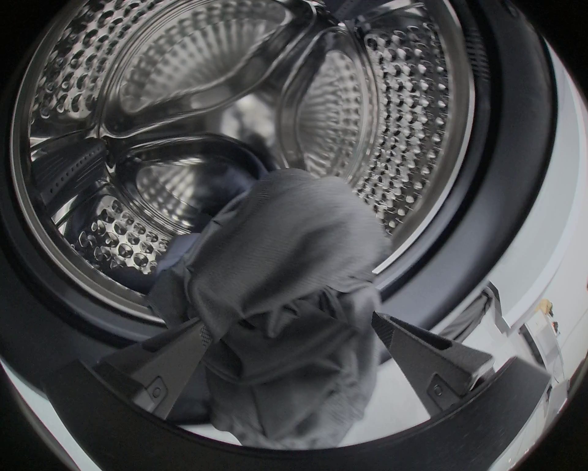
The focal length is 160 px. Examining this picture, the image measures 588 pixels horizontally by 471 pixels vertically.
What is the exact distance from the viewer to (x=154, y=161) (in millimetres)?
193

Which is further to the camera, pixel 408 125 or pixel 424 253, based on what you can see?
pixel 408 125

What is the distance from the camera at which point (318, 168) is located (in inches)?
12.07

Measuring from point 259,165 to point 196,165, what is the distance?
4.17 inches

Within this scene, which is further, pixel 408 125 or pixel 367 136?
pixel 367 136

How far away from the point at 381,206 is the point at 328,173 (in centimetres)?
13.2

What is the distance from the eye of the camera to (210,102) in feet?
0.524

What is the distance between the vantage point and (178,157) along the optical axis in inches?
7.98

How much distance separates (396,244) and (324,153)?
22.8 centimetres

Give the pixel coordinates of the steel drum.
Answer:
[184, 73]

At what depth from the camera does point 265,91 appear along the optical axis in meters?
0.169

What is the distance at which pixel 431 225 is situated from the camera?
4.48 inches

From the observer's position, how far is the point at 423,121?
0.162 meters

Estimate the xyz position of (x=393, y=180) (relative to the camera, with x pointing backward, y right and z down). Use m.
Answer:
(-0.242, 0.173, -0.095)

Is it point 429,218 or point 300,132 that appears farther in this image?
point 300,132

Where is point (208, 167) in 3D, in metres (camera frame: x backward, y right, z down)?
(-0.234, -0.141, -0.112)

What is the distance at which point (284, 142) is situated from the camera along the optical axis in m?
0.225

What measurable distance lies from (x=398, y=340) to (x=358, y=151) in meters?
0.345
